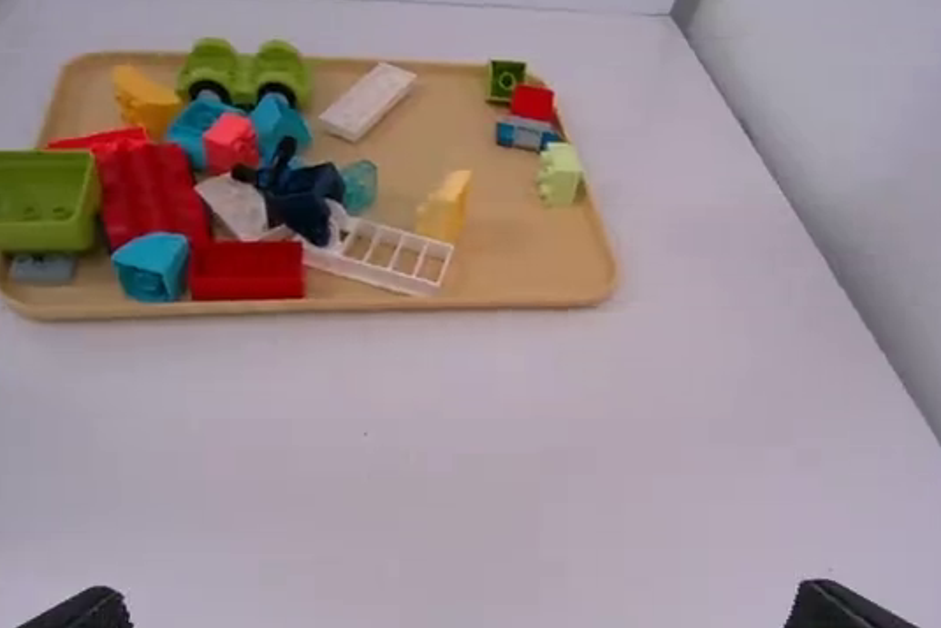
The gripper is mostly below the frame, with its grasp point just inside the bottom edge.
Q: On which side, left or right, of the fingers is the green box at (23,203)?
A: left
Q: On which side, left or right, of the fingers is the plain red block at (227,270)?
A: left
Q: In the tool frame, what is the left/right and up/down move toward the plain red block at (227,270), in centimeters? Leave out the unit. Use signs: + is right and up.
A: (-13.4, -4.8)
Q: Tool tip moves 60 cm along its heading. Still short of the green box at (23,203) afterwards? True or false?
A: False.
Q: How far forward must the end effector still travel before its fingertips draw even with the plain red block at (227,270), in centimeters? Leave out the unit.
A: 31.0
